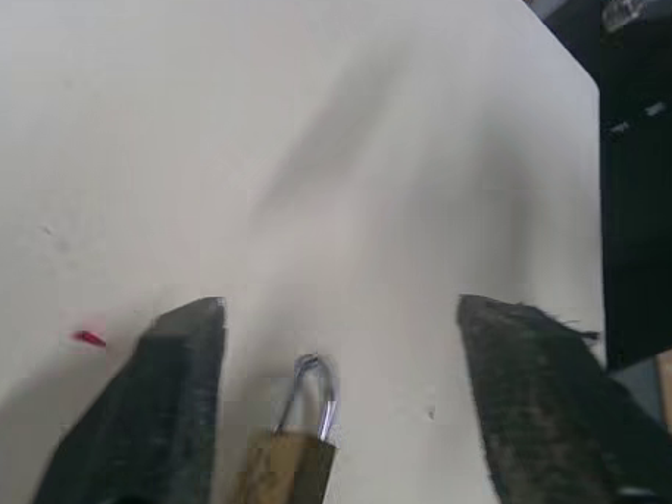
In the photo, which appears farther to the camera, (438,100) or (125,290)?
(438,100)

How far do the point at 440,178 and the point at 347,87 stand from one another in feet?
0.166

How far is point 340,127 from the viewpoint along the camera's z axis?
0.199m

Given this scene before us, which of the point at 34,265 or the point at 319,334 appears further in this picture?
the point at 319,334

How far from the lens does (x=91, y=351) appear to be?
10.3 cm

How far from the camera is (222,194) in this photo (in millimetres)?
144

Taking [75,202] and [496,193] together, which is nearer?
[75,202]

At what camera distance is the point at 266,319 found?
0.133m

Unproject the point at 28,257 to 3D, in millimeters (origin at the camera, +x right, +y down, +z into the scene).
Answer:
(-57, 1, 104)

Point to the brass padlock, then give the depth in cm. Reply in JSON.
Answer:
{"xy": [275, 495], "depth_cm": 10.1}

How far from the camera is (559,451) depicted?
69 millimetres

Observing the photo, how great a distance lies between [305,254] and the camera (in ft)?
0.505

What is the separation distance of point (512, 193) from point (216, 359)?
20.9 cm

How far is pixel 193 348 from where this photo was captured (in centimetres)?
7.8

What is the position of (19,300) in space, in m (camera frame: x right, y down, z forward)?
(-0.056, 0.009, 0.099)

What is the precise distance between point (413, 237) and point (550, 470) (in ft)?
0.424

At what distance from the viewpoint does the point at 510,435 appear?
0.258 ft

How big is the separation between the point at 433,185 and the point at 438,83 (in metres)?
0.076
